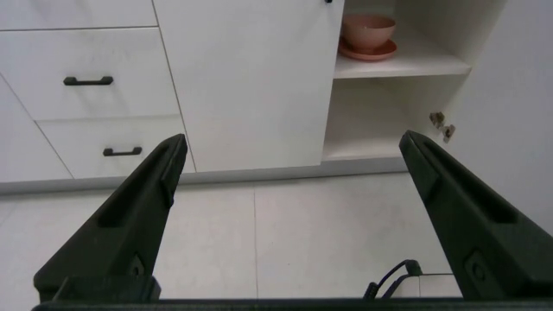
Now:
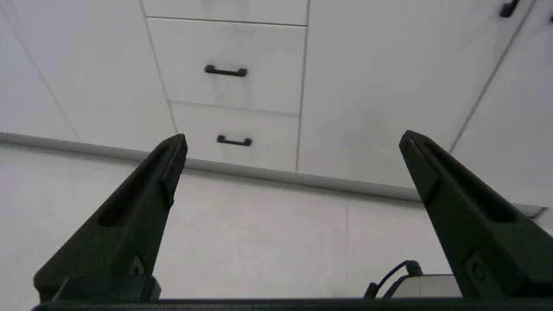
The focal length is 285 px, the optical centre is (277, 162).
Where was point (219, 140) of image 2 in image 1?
[105, 154]
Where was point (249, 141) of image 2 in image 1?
[138, 149]
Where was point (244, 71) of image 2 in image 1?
[109, 78]
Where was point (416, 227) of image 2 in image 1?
[317, 203]
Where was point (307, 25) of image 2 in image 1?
[158, 25]
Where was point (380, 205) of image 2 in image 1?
[284, 189]
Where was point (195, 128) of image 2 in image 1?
[76, 146]
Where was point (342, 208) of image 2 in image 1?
[249, 199]
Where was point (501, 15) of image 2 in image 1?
[326, 0]
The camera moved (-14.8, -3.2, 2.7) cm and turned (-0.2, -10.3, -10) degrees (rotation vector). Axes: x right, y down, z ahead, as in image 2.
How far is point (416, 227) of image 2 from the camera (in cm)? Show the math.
Match in image 1: (317, 203)
Lens distortion: small
Without the rotation = (317, 203) rotated by (0.2, 10.3, 10) degrees = (363, 215)
Parallax in x = 363 - 416 = -53 px
Pixels from centre = 363 - 277 = 86 px
Depth = (focal length × move right - pixels from centre × move ahead) / parallax = (285 × (-14.8) - 86 × 2.7) / (-53) = (-4218 - 232.2) / (-53) = -4450.2 / (-53) = 84.0 cm
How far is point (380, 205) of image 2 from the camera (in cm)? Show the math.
Match in image 1: (284, 189)
Lens distortion: small
Without the rotation = (284, 189) rotated by (0.2, 10.3, 10) degrees = (331, 194)
Parallax in x = 331 - 380 = -49 px
Pixels from centre = 331 - 277 = 54 px
Depth = (focal length × move right - pixels from centre × move ahead) / parallax = (285 × (-14.8) - 54 × 2.7) / (-49) = (-4218 - 145.8) / (-49) = -4363.8 / (-49) = 89.1 cm
